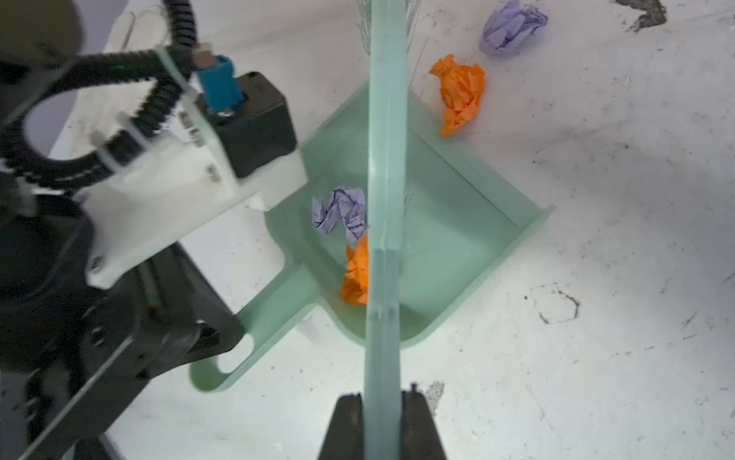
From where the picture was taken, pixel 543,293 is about 23 centimetres away.
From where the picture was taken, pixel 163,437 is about 34 centimetres away.
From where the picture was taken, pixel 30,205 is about 14 centimetres away.
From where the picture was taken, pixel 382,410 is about 9 centimetres away.
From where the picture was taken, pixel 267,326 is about 25 centimetres away.
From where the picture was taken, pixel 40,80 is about 9 centimetres away.
